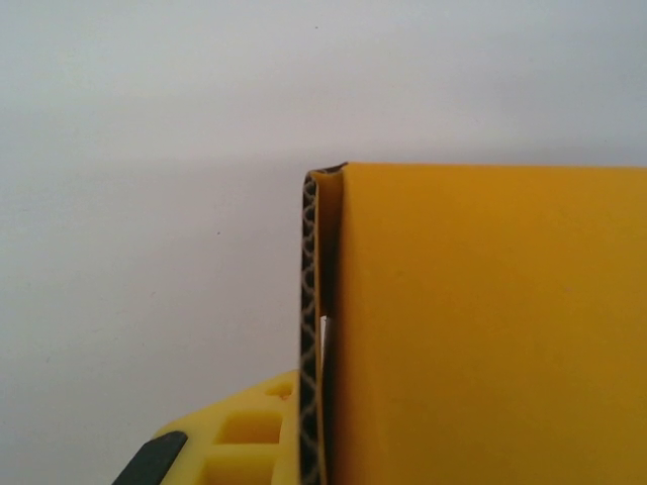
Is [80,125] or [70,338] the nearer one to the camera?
[70,338]

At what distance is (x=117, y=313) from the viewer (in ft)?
0.604

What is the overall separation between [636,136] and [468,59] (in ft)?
0.473

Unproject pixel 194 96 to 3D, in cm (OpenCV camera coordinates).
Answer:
(-8.1, -9.5, 25.6)

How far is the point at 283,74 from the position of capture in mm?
279

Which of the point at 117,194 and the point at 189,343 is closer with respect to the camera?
the point at 189,343

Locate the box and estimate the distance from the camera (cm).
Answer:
(485, 323), 6.2 cm

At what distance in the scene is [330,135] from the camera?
10.15 inches

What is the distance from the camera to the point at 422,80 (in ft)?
0.983

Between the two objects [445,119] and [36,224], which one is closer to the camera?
[36,224]

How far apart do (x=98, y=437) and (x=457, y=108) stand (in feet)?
0.959

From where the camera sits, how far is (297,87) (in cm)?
27.4

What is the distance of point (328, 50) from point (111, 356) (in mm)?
253

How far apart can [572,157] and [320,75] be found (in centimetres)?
19.2

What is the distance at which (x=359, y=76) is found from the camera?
29.0 cm

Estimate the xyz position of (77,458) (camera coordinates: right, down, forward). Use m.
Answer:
(-0.096, 0.086, 0.156)

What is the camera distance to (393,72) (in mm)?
299

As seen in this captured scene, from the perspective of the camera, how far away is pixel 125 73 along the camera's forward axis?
25.6 centimetres
